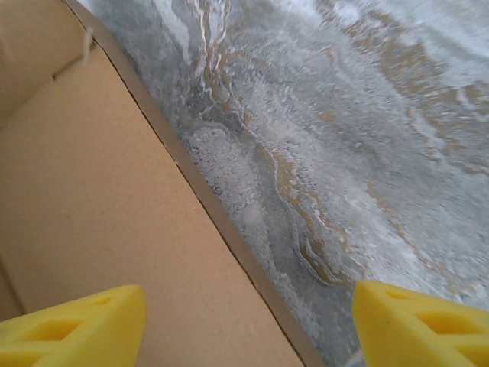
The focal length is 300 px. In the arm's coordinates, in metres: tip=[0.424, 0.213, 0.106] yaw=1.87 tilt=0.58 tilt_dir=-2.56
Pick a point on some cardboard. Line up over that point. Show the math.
Cardboard: pixel (108, 204)
Spot straight below the gripper: (274, 259)
Error right in the image ≈ -0.112 m
Error up in the image ≈ 0.034 m
Image right, in the arm's axes = (cos(yaw), sin(yaw)) = (cos(1.87), sin(1.87)) = (-0.295, 0.956)
Image up, in the arm's axes = (-sin(yaw), cos(yaw)) = (-0.956, -0.295)
Move = error right × image right + error up × image up = -0.112 × (-0.295, 0.956) + 0.034 × (-0.956, -0.295) = (0.001, -0.117) m
Goal = tip + move = (0.424, 0.213) + (0.001, -0.117) = (0.425, 0.096) m
Distance to move = √(0.001² + (-0.117)²) = 0.117 m
Already lined up (within 0.02 m)? 0.117 ≥ 0.02, so no
